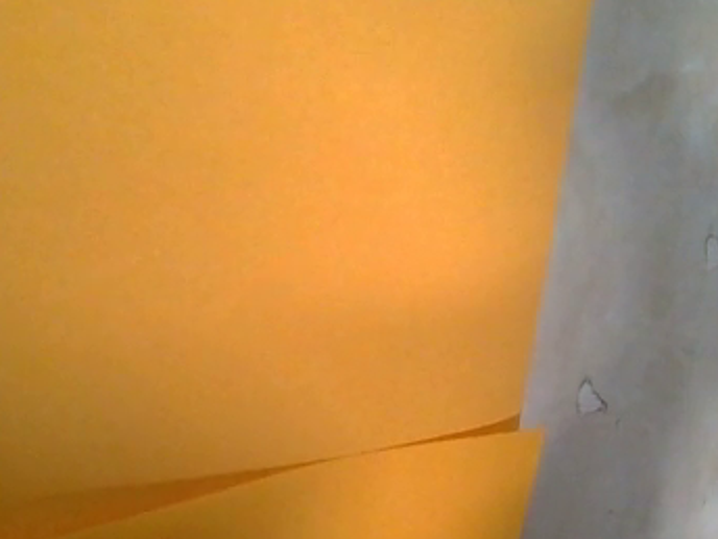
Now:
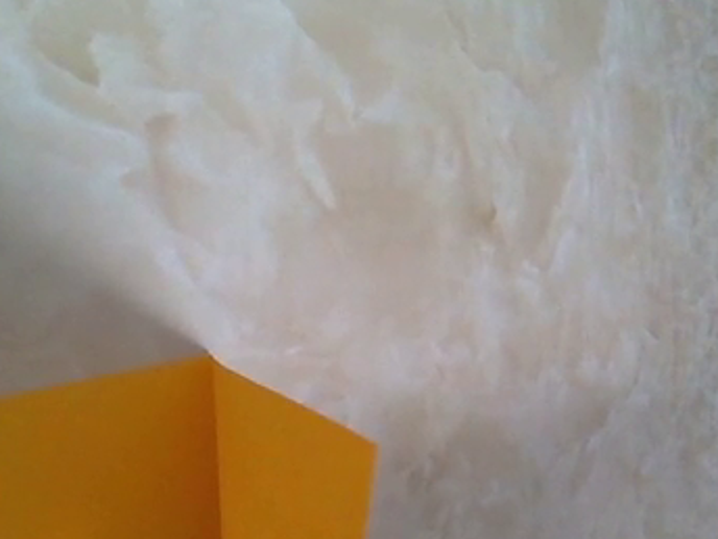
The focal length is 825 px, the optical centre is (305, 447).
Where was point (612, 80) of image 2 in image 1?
out of view
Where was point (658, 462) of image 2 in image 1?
out of view
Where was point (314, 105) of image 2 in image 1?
out of view
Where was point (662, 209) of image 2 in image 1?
out of view
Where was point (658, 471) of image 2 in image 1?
out of view
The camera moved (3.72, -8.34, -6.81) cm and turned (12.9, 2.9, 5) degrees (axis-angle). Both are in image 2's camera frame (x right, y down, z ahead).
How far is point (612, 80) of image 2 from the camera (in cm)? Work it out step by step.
Same point in image 1: out of view, so can't triangulate
Depth ≈ 34.4 cm
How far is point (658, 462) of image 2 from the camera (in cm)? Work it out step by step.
Same point in image 1: out of view, so can't triangulate
Depth ≈ 39.7 cm
